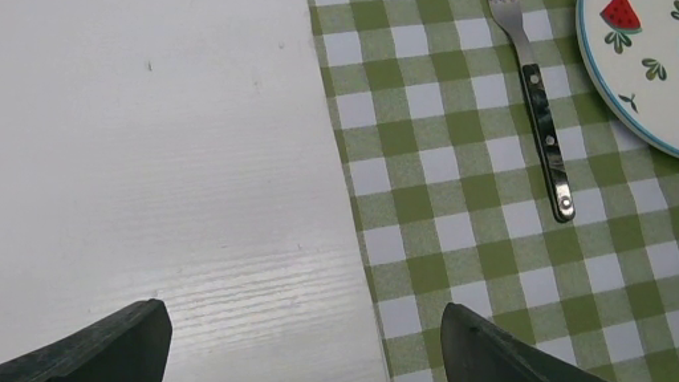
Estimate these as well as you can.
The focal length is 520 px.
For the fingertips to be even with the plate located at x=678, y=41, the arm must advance 12 in.
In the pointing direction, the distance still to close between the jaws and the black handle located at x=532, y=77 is 10 in.
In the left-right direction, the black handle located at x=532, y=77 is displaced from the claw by 6 in to the right.
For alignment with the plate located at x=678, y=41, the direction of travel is right.
